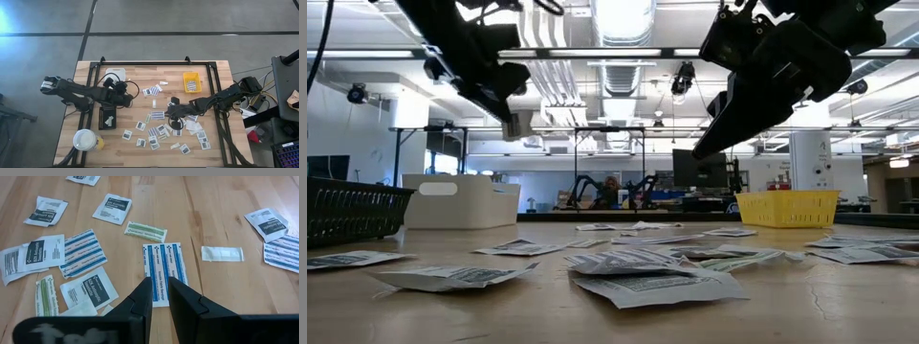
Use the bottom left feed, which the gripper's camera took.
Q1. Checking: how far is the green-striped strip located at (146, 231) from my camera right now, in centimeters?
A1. 22.8 centimeters

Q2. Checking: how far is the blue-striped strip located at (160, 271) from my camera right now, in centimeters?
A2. 20.0 centimeters

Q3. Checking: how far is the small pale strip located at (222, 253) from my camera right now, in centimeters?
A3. 21.4 centimeters

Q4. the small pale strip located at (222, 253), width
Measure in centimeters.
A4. 2.2 centimeters

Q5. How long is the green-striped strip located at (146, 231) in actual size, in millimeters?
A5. 60 millimeters

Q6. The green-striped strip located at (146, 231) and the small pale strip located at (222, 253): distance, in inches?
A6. 4.5 inches

